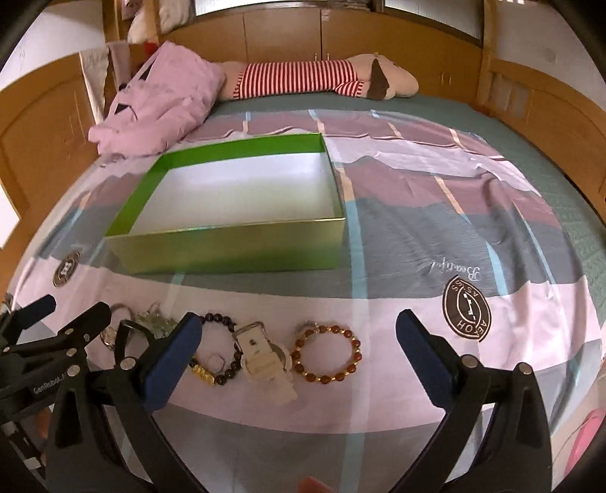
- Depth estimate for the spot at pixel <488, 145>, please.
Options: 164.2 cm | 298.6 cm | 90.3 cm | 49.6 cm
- 49.6 cm
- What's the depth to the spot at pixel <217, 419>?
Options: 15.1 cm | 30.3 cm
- 15.1 cm
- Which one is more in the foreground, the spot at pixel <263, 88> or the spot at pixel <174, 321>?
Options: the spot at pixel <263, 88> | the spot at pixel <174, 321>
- the spot at pixel <174, 321>
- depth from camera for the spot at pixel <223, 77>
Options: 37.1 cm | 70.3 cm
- 70.3 cm
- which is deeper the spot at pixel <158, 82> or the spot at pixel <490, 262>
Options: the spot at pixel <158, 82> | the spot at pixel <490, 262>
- the spot at pixel <158, 82>
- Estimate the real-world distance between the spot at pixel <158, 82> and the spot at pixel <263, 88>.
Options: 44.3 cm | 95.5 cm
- 44.3 cm
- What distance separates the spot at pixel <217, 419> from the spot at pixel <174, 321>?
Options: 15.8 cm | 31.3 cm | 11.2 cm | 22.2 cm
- 11.2 cm
